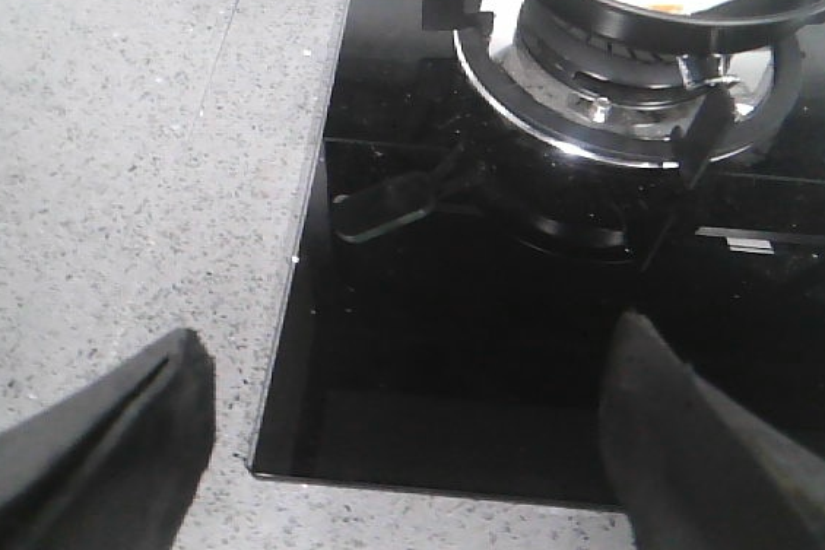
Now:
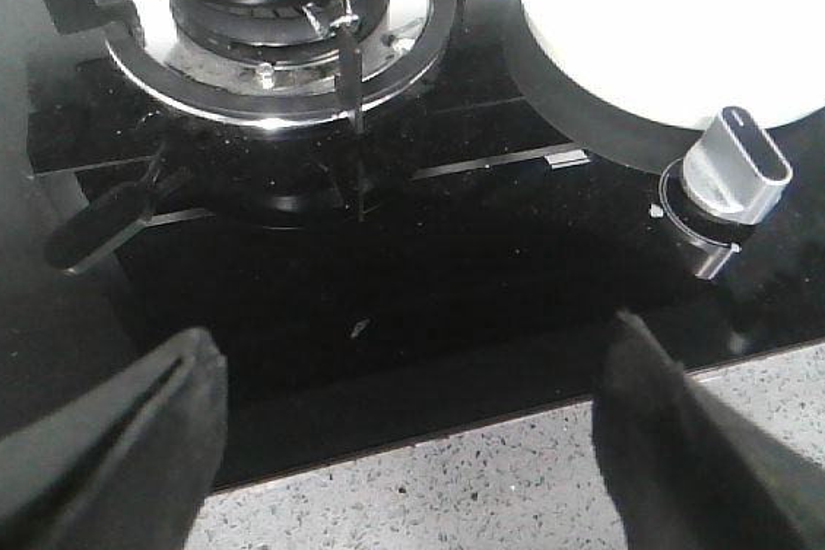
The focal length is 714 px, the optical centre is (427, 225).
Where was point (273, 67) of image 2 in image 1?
[610, 103]
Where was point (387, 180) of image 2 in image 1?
[706, 242]
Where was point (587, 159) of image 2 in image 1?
out of view
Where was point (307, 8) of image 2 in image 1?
[682, 58]
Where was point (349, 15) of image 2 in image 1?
[727, 75]
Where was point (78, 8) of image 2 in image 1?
[446, 9]
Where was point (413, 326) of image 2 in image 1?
hidden
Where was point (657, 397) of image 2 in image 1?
on the gripper
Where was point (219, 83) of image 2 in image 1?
[556, 107]
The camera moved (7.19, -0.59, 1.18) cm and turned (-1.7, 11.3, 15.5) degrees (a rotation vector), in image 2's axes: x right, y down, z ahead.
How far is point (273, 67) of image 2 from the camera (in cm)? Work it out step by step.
In image 1: (610, 103)
Lens distortion: small
With the camera's turn undone = (610, 103) rotated by (1.7, -11.3, -15.5) degrees = (427, 60)
Disparity in x = 427 - 273 = 154 px
Pixels from centre = 427 - 427 = 0 px
Depth = (focal length * move right - pixels from centre * move ahead) / disparity = (714 * 7.19 - 0 * 1.18) / 154 = (5133.66 - 0) / 154 = 5133.66 / 154 = 33.3 cm
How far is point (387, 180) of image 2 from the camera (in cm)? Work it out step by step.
In image 1: (706, 242)
Lens distortion: small
With the camera's turn undone = (706, 242) rotated by (1.7, -11.3, -15.5) degrees = (547, 168)
Disparity in x = 547 - 387 = 160 px
Pixels from centre = 547 - 427 = 120 px
Depth = (focal length * move right - pixels from centre * move ahead) / disparity = (714 * 7.19 - 120 * 1.18) / 160 = (5133.66 - 141.6) / 160 = 4992.06 / 160 = 31.2 cm
